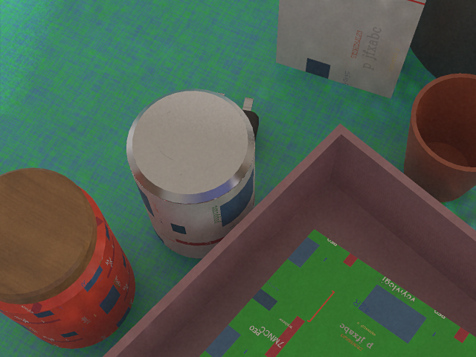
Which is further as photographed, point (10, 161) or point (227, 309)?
point (10, 161)

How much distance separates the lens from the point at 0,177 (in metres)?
0.360

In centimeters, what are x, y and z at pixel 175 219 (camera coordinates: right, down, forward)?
(-3.7, 2.4, 40.3)

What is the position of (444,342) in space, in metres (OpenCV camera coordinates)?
(0.113, 0.090, 0.371)

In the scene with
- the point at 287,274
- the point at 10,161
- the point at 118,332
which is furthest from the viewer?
the point at 10,161

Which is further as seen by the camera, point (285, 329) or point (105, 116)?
point (105, 116)

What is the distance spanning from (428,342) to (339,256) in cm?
6.9

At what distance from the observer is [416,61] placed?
1.756ft

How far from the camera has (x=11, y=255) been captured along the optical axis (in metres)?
0.343

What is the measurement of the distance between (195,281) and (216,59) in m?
0.211

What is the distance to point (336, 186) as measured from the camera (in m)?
0.489

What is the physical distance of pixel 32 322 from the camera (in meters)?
0.371

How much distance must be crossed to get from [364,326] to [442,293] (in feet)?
0.338

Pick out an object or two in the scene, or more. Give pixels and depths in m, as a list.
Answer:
- cup (445,136): 0.494 m
- jar (59,261): 0.341 m

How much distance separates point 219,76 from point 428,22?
16.1cm

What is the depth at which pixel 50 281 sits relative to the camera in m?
0.337

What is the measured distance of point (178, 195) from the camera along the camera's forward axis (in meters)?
0.374

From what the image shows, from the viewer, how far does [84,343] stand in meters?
0.435
